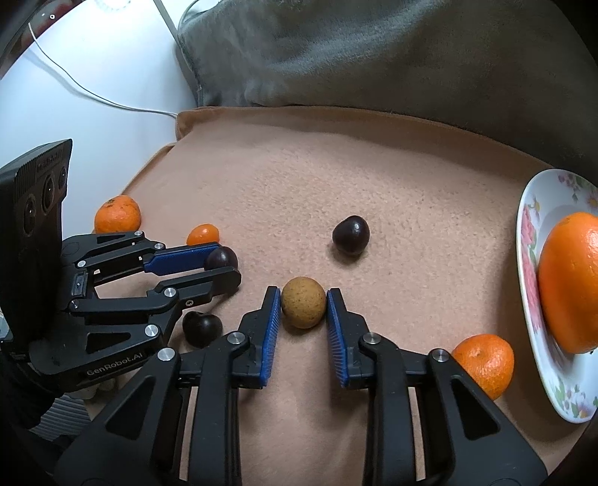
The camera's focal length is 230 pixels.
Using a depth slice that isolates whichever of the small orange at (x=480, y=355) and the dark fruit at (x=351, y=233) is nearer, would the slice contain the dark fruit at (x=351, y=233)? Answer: no
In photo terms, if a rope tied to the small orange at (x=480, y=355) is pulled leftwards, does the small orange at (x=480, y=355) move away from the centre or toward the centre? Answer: toward the centre
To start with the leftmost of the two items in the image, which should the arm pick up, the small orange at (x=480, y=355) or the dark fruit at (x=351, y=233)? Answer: the dark fruit
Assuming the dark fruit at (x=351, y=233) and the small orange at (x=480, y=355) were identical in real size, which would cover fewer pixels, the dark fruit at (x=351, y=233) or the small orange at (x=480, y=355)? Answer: the dark fruit
